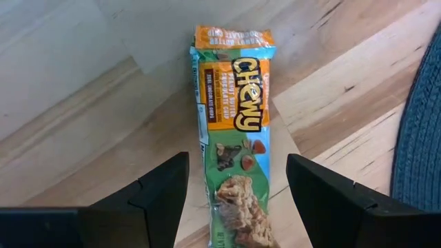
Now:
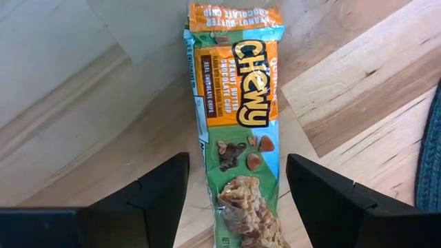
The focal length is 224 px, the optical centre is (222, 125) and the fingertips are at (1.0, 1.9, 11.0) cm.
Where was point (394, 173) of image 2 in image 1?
[372, 177]
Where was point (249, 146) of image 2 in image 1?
[244, 148]
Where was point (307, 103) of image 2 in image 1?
[295, 113]
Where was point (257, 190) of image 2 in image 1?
[250, 189]
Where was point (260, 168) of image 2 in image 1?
[253, 168]
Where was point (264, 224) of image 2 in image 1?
[256, 219]
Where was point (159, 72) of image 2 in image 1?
[166, 82]
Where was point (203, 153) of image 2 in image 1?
[203, 155]
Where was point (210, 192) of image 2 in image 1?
[208, 190]
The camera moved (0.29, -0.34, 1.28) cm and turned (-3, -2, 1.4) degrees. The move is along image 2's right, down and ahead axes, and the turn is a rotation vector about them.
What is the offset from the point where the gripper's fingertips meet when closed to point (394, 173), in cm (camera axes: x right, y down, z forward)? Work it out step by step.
Same point in image 1: (372, 177)
Lens distortion: small
With the camera's turn undone = (372, 177) rotated by (3, 2, -1.4) degrees = (383, 162)
Shift in x = 383 − 394 = -11 px
Pixels from centre = 383 − 222 = 161 px
Depth = (focal length × move right − pixels from centre × move ahead) / shift = (224 × 0.29 − 161 × 1.28) / (-11) = (64.96 − 206.08) / (-11) = -141.12 / (-11) = 12.8 cm
Right of the camera ≈ 10.0 cm
Down from the camera ≈ 2.8 cm
From the fingertips = (right, down, depth) − fingertips = (10.0, 2.8, 12.8) − (1.0, 1.9, 11.0) = (9.0, 0.9, 1.8) cm
Between the fingers? no
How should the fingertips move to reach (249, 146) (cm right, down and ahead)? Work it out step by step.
Same point in image 1: (244, 148)
Lens distortion: small
With the camera's turn undone = (244, 148) rotated by (3, 2, -1.4) degrees = (252, 136)
Shift in y = 136 − 146 = -10 px
Pixels from centre = 136 − 125 = 11 px
Depth = (focal length × move down − pixels from centre × move ahead) / shift = (224 × (-0.34) − 11 × 1.28) / (-10) = (-76.16 − 14.08) / (-10) = -90.24 / (-10) = 9.0 cm
Right of the camera = (x − centre x) × depth / focal length = (249 − 222) × 9.0 / 224 = 1.1 cm
Down from the camera = (y − centre y) × depth / focal length = (146 − 125) × 9.0 / 224 = 0.8 cm
From the fingertips = (right, down, depth) − fingertips = (1.1, 0.8, 9.0) − (1.0, 1.9, 11.0) = (0.1, -1.1, -2.0) cm
Between the fingers? maybe
